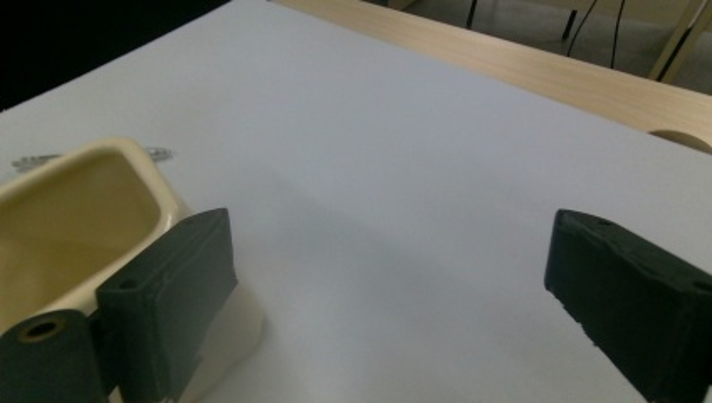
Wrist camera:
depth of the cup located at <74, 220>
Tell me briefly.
0.169 m from the camera.
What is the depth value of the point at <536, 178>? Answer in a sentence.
The depth is 0.248 m.
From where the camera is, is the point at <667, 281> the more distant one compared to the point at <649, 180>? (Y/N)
N
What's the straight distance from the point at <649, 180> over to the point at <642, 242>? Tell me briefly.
roughly 0.208 m
